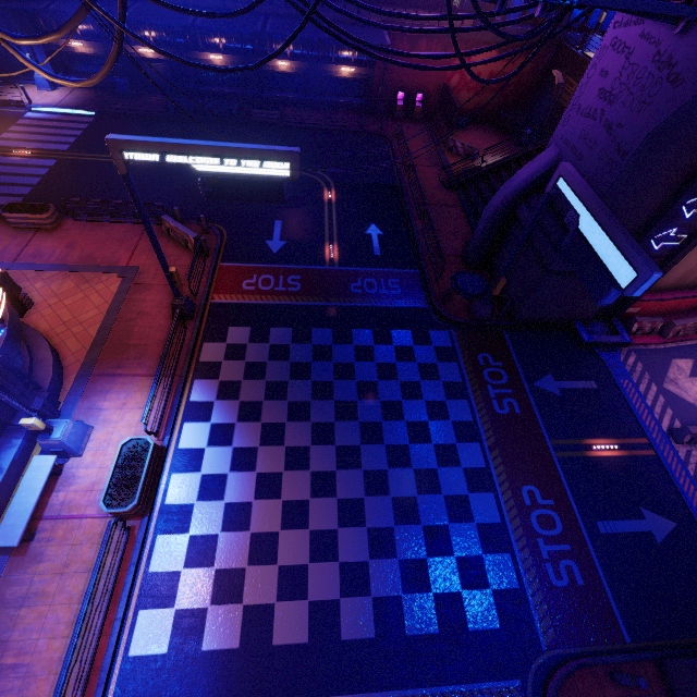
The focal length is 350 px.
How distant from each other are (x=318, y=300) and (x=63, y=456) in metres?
11.2

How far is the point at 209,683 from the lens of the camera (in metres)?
8.79

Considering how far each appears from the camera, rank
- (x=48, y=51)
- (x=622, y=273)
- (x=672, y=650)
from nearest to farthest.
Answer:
1. (x=622, y=273)
2. (x=672, y=650)
3. (x=48, y=51)

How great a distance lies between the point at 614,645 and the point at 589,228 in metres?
12.0

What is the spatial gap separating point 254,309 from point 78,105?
24983 mm

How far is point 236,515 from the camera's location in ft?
36.3

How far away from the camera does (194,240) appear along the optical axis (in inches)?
680

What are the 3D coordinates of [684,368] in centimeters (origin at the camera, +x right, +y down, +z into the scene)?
(1583, 95, 1642)

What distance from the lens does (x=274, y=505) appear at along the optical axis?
11344mm

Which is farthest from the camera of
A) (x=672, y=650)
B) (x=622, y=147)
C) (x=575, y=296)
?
(x=575, y=296)

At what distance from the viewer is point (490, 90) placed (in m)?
29.3

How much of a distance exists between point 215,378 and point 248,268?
6541 millimetres

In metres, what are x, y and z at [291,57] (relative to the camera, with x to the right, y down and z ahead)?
(-4.52, -23.01, 27.53)

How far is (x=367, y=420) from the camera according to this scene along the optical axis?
13398 mm

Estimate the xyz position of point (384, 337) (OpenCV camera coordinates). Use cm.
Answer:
(167, -52, 1591)

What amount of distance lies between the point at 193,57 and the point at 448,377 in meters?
30.7

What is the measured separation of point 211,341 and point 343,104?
25918 millimetres

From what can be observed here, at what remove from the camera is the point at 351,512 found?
1144cm

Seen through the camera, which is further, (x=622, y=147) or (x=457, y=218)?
(x=457, y=218)

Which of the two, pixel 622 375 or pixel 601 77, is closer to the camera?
pixel 601 77

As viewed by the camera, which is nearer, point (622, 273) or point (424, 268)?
point (622, 273)

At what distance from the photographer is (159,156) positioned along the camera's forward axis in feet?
32.9

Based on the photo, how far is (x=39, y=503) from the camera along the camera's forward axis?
10.6 m
